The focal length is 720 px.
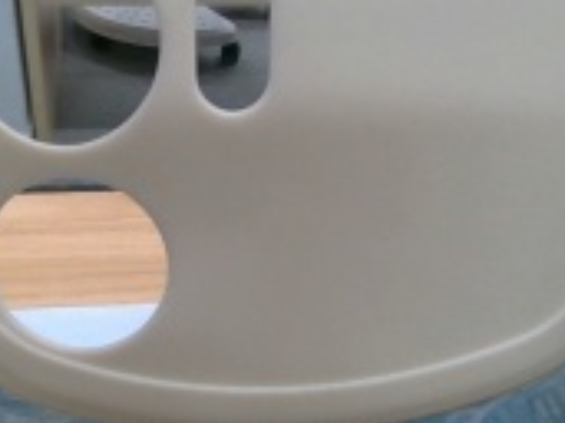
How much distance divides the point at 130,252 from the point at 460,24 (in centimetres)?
22.6

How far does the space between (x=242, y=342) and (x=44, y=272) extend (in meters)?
0.206

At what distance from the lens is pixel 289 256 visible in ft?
0.233

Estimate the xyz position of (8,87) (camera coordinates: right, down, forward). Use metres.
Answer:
(-0.506, -0.229, 1.269)

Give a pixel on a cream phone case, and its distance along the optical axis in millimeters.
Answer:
(285, 216), 70 millimeters

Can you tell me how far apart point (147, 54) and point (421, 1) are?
1.838 metres

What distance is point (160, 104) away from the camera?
6.5 centimetres

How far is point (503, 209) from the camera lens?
0.074 metres

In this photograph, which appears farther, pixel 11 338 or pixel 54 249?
pixel 54 249

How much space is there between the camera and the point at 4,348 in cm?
7.0

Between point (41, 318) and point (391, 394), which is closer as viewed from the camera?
point (391, 394)

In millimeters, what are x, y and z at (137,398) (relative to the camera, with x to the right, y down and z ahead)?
(-15, 19, 73)

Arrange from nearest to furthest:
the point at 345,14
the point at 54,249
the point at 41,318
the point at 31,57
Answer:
the point at 345,14
the point at 41,318
the point at 54,249
the point at 31,57

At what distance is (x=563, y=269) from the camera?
0.077 metres

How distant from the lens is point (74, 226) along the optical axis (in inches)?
11.61

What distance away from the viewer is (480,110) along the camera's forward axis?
0.229ft

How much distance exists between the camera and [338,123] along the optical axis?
68 mm
